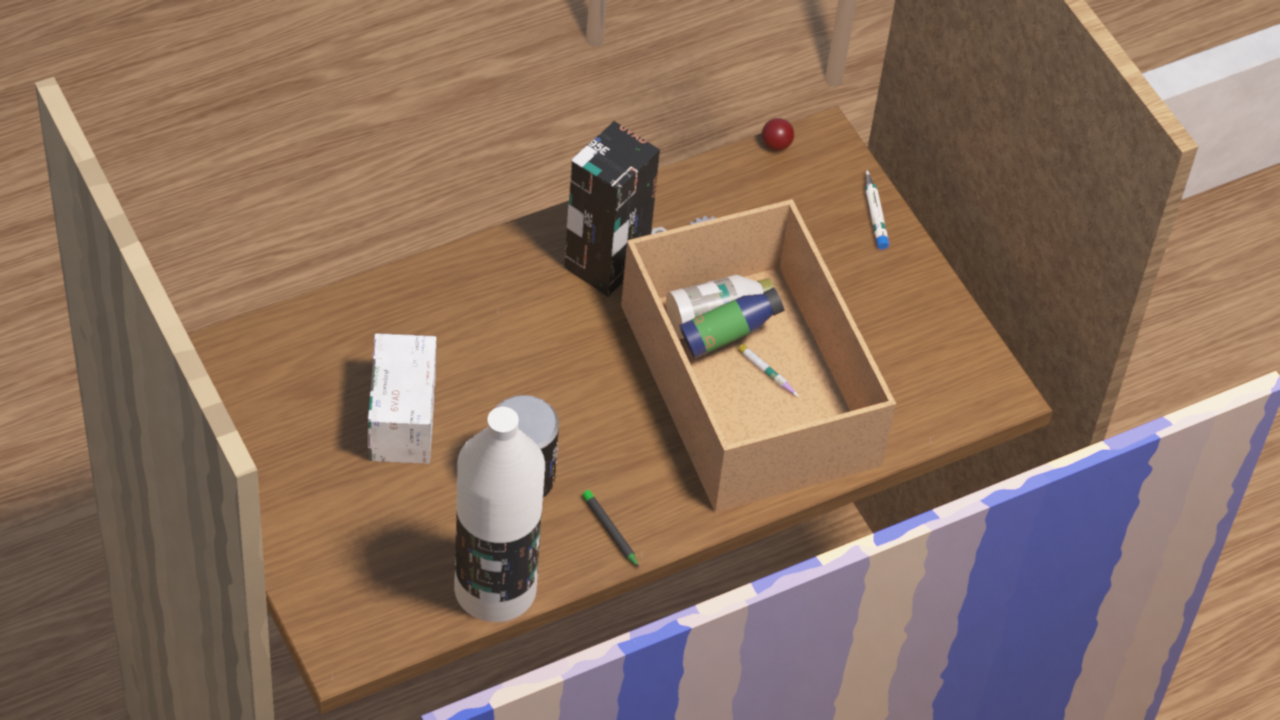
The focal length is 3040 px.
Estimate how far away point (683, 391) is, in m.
3.34
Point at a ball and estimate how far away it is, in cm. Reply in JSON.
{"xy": [778, 134], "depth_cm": 362.6}
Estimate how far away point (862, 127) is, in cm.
470.3
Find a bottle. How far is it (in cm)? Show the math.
Position in the image: (730, 321)
Endpoints: (686, 341), (780, 298)
Size in the image = √((780 - 686)² + (341 - 298)²) = 103 px
Real size ≈ 11.7 cm
Depth = focal length · real size / size in the image = 3040 · 11.7 / 103 = 345.3 cm
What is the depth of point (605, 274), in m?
3.48
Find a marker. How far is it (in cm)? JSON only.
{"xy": [876, 213], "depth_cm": 359.0}
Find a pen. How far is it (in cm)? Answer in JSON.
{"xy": [765, 368], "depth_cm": 344.7}
